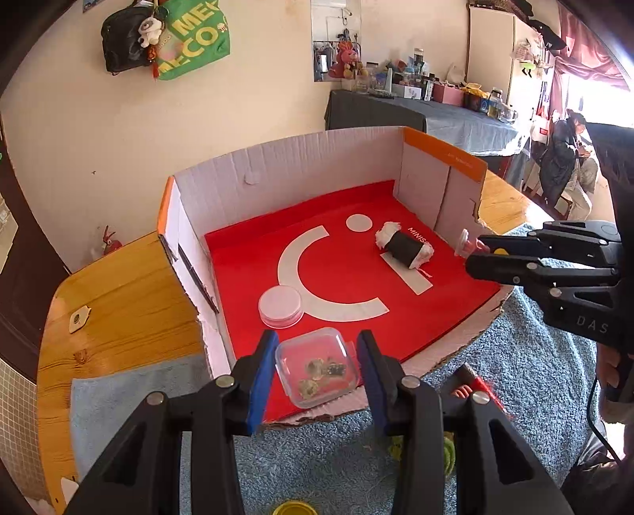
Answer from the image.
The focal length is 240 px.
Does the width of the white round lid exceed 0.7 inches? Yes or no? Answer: yes
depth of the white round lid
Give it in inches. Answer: approximately 8.0 inches
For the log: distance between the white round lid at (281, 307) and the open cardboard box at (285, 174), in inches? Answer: approximately 5.6 inches
